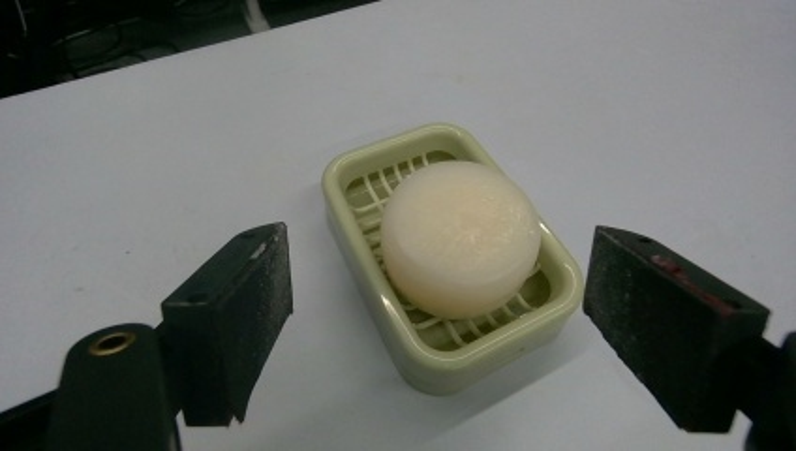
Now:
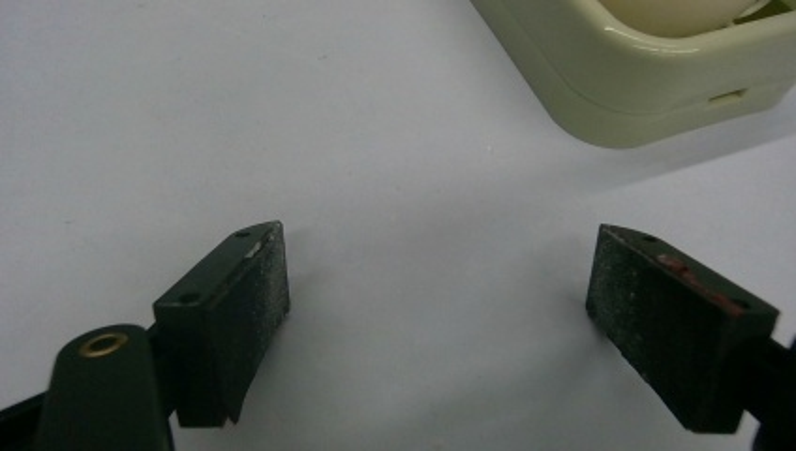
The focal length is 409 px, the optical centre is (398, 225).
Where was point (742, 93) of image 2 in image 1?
[523, 349]
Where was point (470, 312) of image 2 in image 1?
out of view
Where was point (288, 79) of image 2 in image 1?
hidden
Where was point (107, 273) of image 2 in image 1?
out of view
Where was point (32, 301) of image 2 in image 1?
out of view
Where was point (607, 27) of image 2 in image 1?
[411, 346]
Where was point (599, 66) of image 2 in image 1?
[413, 365]
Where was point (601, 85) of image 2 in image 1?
[418, 373]
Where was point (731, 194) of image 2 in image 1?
[522, 426]
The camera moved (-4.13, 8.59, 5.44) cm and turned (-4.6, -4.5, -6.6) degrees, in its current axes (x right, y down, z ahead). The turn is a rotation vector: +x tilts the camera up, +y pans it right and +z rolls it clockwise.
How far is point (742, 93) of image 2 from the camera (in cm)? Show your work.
Match in image 1: (523, 349)
Lens distortion: small
With the camera's turn undone = (523, 349) rotated by (4.6, 4.5, 6.6) degrees = (542, 332)
Shift in y = 332 − 93 = 239 px
Pixels from centre = 332 − 225 = 107 px
Depth = (focal length × move down − pixels from centre × move ahead) / shift = (409 × 8.59 − 107 × 5.44) / 239 = (3513.31 − 582.08) / 239 = 2931.23 / 239 = 12.3 cm
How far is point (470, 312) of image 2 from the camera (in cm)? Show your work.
Match in image 1: out of view, so can't triangulate
Estimated depth ≈ 10.1 cm
